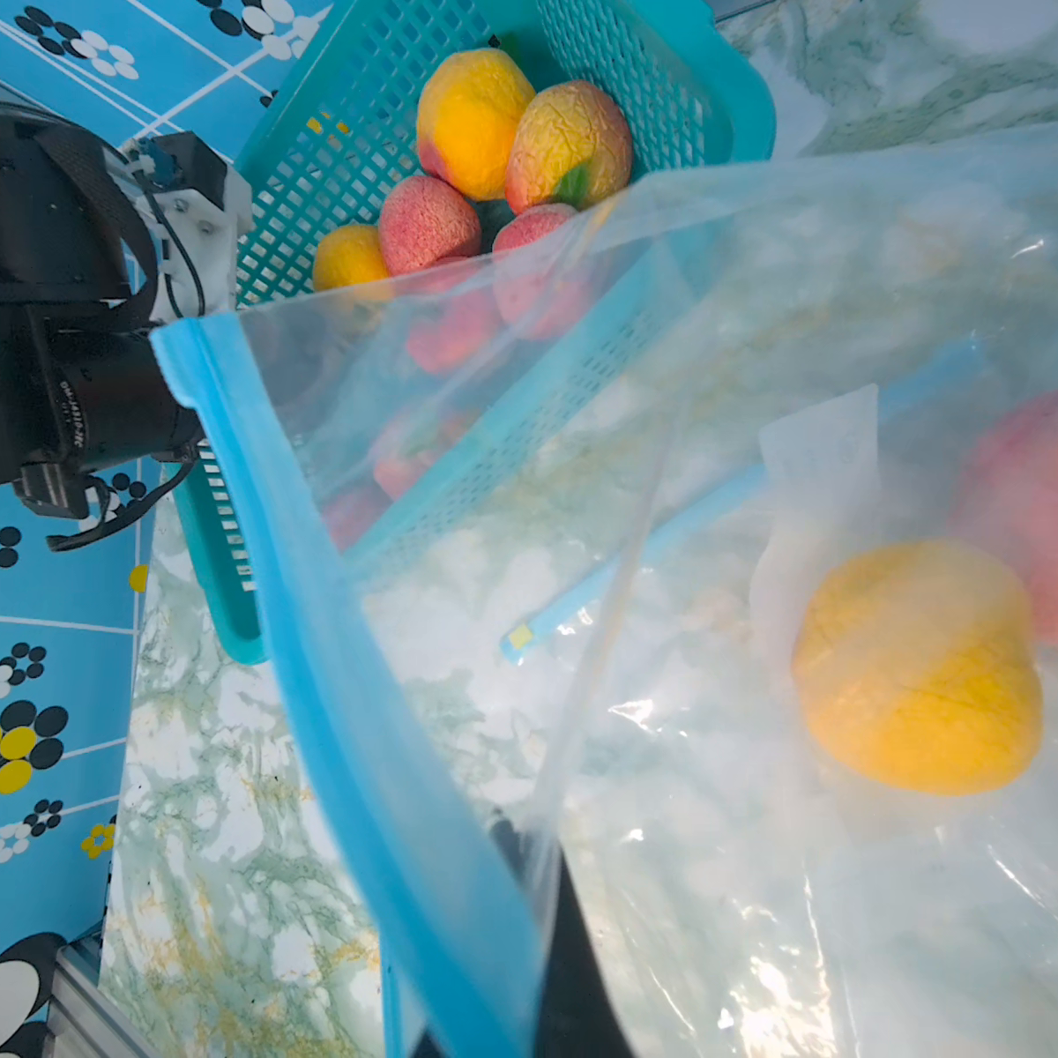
Give your best guess for how wide the peach @ (569, 160) is. Measure in centimeters.
6.2
